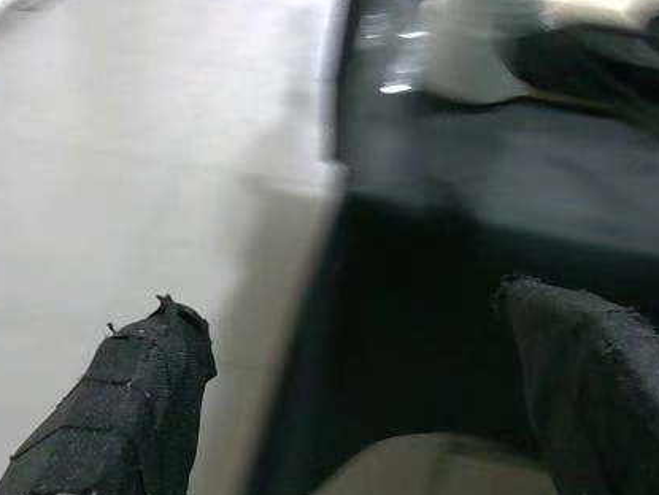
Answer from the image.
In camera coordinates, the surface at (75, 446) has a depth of 7 cm.
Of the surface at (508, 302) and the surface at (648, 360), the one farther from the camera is the surface at (508, 302).
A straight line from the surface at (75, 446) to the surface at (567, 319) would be 6 cm long.
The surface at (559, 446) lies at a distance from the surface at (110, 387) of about 6 cm.
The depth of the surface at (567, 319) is 9 cm.
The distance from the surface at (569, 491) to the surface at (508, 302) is 3 cm.
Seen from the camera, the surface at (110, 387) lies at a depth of 7 cm.
